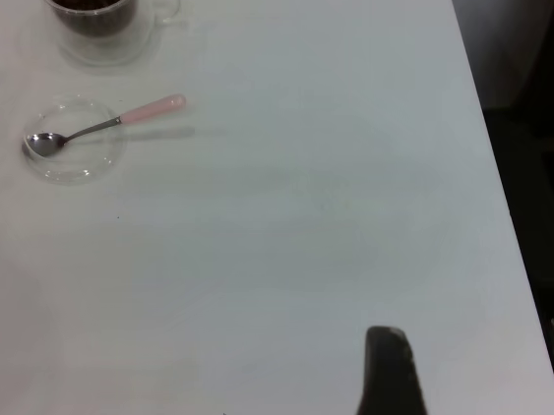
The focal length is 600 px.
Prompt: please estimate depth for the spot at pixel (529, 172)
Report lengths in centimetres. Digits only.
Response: 79.9

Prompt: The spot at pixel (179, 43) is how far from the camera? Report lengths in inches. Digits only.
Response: 24.0

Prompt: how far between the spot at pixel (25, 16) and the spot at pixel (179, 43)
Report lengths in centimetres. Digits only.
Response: 16.2

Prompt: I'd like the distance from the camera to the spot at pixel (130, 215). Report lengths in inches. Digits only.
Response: 20.3

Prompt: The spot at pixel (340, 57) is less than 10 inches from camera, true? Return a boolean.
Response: False

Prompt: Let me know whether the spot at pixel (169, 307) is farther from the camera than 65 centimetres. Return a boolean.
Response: False

